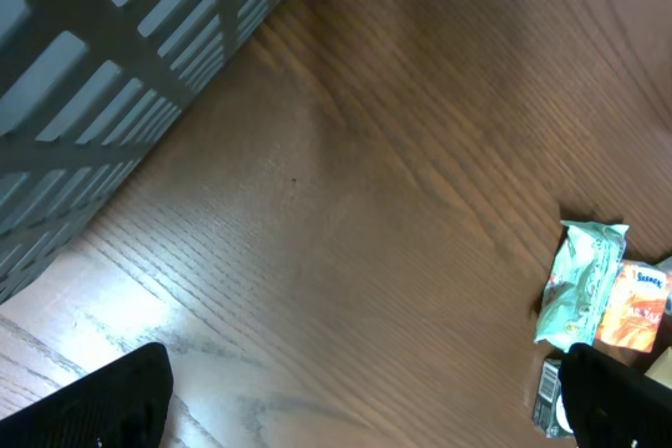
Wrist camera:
**Going 14 cm along the direction the fingers point: short of the orange packet at (x=642, y=285) still? Return JSON.**
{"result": true}

**Going 10 cm along the direction the fingers point: short of the teal packet at (x=585, y=269) still? Return JSON.**
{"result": true}

**Test item: indicate whether the orange packet at (x=642, y=285) is located left or right of the gripper. Return JSON.**
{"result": "right"}

